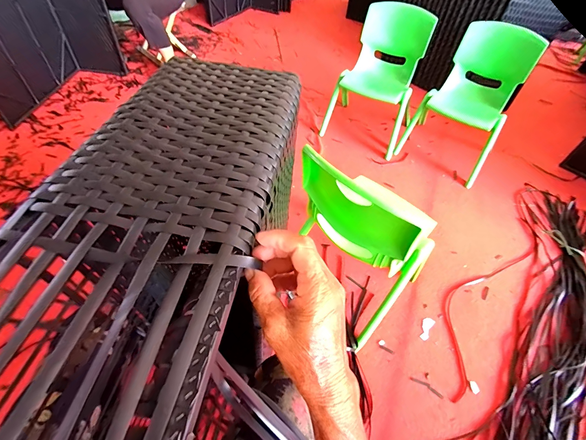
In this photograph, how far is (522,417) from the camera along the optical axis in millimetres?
757

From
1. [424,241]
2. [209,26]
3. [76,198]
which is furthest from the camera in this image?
[209,26]

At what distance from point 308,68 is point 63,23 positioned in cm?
136.4

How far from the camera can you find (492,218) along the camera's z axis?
1190 mm

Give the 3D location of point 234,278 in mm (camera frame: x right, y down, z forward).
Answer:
(-42, 42, 218)

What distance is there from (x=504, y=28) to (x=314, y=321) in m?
1.49

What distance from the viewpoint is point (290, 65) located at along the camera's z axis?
6.721ft

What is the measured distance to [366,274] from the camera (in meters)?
0.99

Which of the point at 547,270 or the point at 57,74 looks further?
the point at 57,74

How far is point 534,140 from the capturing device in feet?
5.15

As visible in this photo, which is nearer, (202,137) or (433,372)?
(202,137)

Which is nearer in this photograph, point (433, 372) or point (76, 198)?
point (76, 198)

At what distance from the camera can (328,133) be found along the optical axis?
59.24 inches

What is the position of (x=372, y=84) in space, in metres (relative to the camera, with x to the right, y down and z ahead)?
(0.352, -0.605, 1.353)

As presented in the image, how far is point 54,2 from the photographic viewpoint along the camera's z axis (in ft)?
4.81

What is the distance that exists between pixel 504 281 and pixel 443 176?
527mm

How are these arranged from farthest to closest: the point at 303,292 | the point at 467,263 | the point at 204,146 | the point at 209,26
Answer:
the point at 209,26 → the point at 467,263 → the point at 204,146 → the point at 303,292

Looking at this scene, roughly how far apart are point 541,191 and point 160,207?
1594 mm

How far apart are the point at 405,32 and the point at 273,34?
135.4cm

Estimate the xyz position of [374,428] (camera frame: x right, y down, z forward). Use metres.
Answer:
(0.197, 0.507, 0.737)

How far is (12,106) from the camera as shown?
1361 millimetres

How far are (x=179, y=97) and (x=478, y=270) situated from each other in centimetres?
106.4

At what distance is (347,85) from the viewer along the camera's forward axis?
1328 millimetres
